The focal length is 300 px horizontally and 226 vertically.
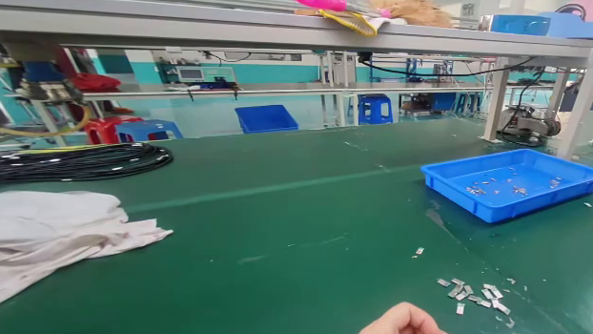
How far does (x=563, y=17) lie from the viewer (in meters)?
0.549

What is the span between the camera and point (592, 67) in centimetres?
50.4

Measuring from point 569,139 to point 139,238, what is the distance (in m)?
0.982

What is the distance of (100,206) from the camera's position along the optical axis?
25.55 inches

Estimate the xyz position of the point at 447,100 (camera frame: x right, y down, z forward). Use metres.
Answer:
(2.427, -1.484, 4.415)

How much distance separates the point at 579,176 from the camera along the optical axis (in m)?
0.532

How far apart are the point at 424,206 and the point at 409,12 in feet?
1.574

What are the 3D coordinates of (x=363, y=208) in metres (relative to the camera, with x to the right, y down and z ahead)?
(0.129, 0.110, 0.582)

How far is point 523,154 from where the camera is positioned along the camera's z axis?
2.251ft

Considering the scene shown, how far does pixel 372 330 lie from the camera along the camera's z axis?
0.742ft

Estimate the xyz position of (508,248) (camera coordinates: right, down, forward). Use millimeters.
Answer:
(324, 178, 390)

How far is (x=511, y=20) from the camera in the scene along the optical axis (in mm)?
523

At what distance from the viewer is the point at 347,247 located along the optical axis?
19.05 inches

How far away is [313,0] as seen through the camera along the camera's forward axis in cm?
29.4
